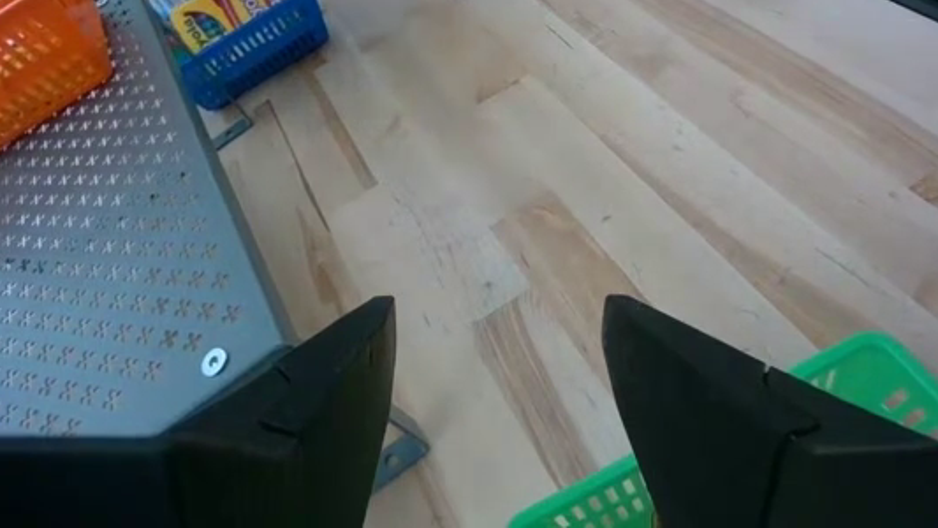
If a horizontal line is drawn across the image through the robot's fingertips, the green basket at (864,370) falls below it.
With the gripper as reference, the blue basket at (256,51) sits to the left.
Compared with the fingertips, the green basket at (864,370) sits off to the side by 13.8 cm to the right.
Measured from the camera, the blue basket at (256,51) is 46.9 cm away.
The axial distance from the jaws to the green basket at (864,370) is 7.6 cm.
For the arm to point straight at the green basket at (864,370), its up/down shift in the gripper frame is 6.5 cm down.
